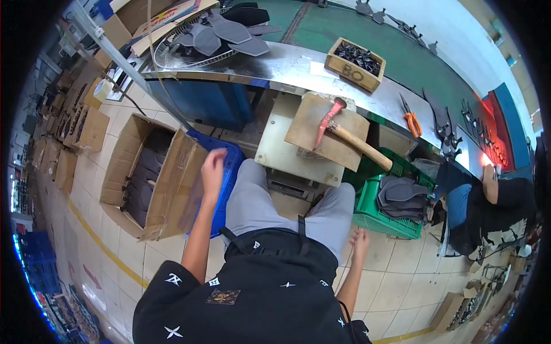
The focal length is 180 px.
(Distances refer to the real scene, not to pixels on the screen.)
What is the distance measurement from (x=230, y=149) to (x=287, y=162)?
499 millimetres

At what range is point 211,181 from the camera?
1.468 feet

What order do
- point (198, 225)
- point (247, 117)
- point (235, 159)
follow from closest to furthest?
point (198, 225)
point (235, 159)
point (247, 117)

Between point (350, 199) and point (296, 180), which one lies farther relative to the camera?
point (296, 180)

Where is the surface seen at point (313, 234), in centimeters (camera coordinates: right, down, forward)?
(10.1, 16.8, 49.3)

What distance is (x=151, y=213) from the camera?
18.46 inches

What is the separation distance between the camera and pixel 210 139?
3.150ft

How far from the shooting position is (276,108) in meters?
0.572

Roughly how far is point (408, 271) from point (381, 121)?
135.6cm

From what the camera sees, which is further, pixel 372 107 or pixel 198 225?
pixel 372 107

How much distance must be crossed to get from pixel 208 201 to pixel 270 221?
194 millimetres

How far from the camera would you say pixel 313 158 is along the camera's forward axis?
1.736 feet

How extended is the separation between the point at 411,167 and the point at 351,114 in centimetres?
50.5

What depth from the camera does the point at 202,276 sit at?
0.361 m

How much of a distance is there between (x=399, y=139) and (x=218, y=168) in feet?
5.164

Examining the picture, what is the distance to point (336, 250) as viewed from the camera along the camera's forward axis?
19.68 inches

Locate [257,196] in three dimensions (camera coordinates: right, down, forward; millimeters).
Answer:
(-73, 62, 580)

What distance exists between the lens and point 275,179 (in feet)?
3.550

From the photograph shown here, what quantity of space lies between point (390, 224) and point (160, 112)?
1904mm

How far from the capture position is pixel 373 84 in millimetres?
424

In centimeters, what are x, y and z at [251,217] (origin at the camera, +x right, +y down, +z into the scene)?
(-8.6, 12.1, 52.4)

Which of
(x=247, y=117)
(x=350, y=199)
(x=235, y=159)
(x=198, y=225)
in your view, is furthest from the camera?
(x=247, y=117)

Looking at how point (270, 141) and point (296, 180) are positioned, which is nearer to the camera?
point (270, 141)
